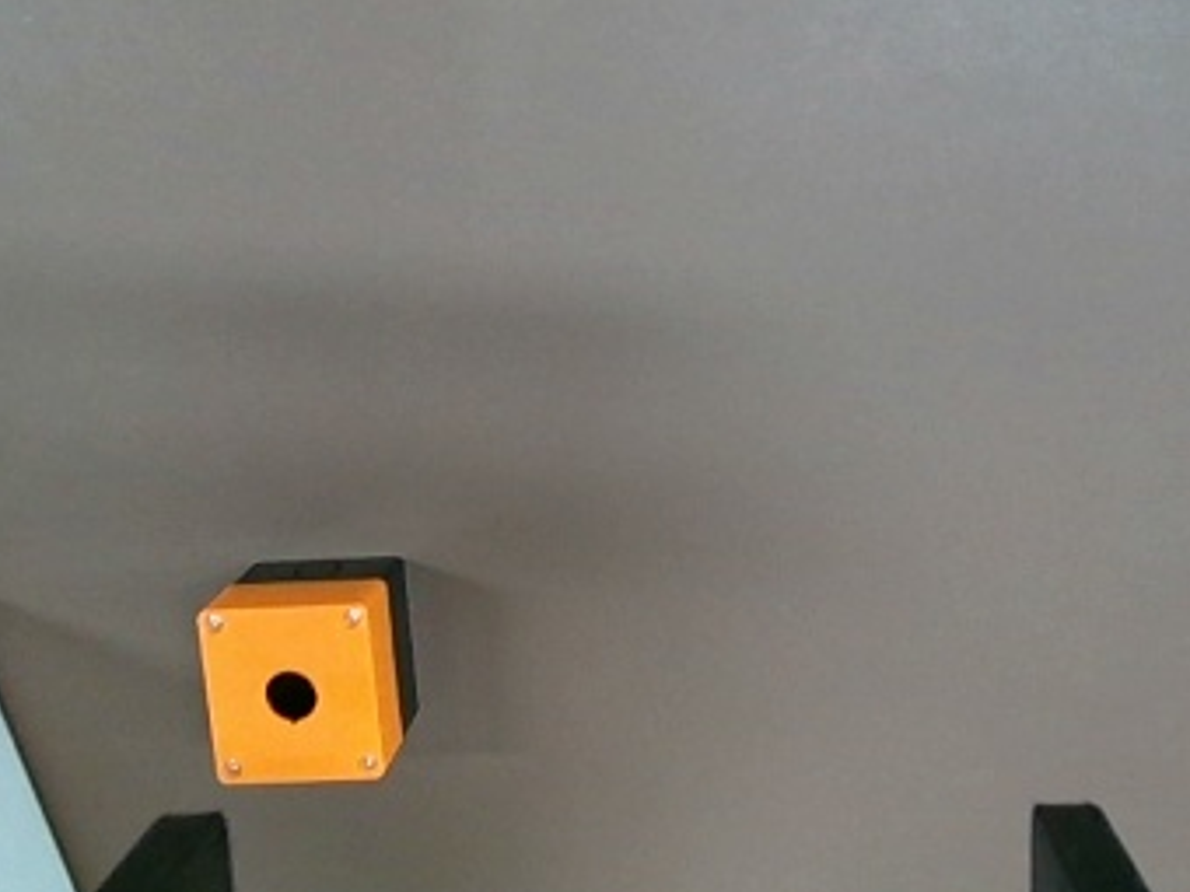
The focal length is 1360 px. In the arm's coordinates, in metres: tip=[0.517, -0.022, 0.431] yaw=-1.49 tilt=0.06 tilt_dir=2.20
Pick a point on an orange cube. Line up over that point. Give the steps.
Orange cube: at (302, 680)
Where the gripper would land: (735, 326)
Gap right in the picture: about -0.183 m
Gap up in the picture: about -0.144 m
Picture right, in the arm's axes = (cos(yaw), sin(yaw)) = (cos(-1.49), sin(-1.49)) = (0.081, -0.997)
Picture up, in the arm's axes = (-sin(yaw), cos(yaw)) = (0.997, 0.081)
Move = gap right * picture right + gap up * picture up = -0.183 * (0.081, -0.997) + (-0.144) * (0.997, 0.081) = (-0.158, 0.171) m
Target = tip + move = (0.517, -0.022) + (-0.158, 0.171) = (0.359, 0.149) m
Length of the move = sqrt((-0.158)^2 + 0.171^2) = 0.233 m
Lined up before the move (within 0.02 m)? 0.233 >= 0.02, so no
